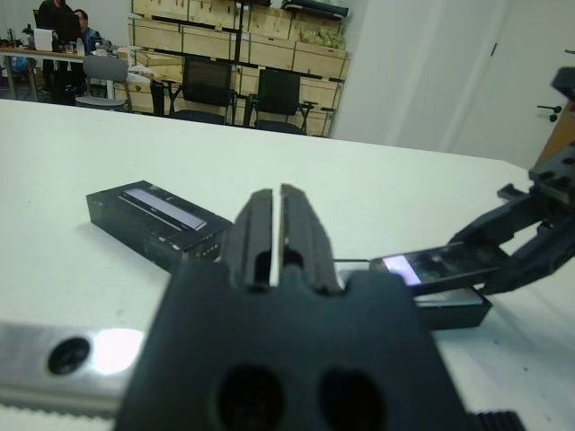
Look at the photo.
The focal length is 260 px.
### Find out if pixel column 390, row 130 is farther than 6 m from the camera
Return a boolean.
false

### the camera and pixel column 409, row 89 less than 7 m apart? Return a boolean.
true

### Pixel column 428, row 83: less than 2 m from camera? Return a boolean.
false

### Say the depth of pixel column 68, row 42. (in m)
About 2.56 m.

### Find the distance between pixel column 360, row 50 and the camera. (in m)
I'd estimate 2.78 m.

### Is the gap between the camera and pixel column 494, row 84 smaller than 1 m? Return a boolean.
false

### Can you tell how far pixel column 241, row 109 is from the camera? (in m)
Maybe 2.99 m.

